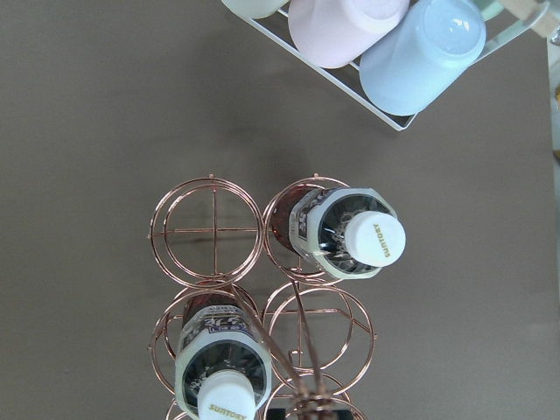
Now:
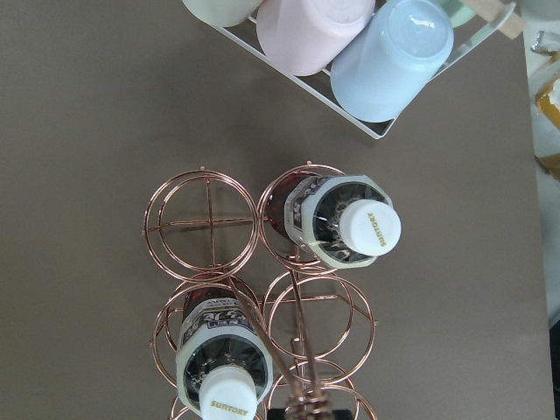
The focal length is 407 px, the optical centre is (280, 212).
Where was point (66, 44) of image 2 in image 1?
[96, 35]
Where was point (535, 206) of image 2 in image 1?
[552, 199]
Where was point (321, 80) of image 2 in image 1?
[349, 73]
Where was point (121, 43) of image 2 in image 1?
[149, 35]
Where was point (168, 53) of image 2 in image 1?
[196, 46]
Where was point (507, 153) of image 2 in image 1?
[526, 146]
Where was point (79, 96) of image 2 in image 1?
[108, 87]
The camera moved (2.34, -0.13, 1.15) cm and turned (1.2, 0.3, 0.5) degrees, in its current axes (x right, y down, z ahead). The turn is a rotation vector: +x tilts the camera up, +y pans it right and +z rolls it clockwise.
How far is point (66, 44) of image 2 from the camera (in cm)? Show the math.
Same point in image 1: (96, 35)
Lens distortion: small
With the camera's turn undone = (96, 35) rotated by (-1.2, -0.3, -0.5) degrees = (94, 46)
Shift in x = 94 − 66 = 28 px
Pixels from centre = 94 − 280 = -186 px
Depth = (focal length × move right − pixels from centre × move ahead) / shift = (407 × 2.34 − (-186) × 1.15) / 28 = (952.38 − (-213.9)) / 28 = 1166.28 / 28 = 41.7 cm
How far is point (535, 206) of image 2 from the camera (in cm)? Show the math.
Same point in image 1: (552, 199)
Lens distortion: small
With the camera's turn undone = (552, 199) rotated by (-1.2, -0.3, -0.5) degrees = (549, 205)
Shift in x = 549 − 535 = 14 px
Pixels from centre = 549 − 280 = 269 px
Depth = (focal length × move right − pixels from centre × move ahead) / shift = (407 × 2.34 − 269 × 1.15) / 14 = (952.38 − 309.35) / 14 = 643.03 / 14 = 45.9 cm
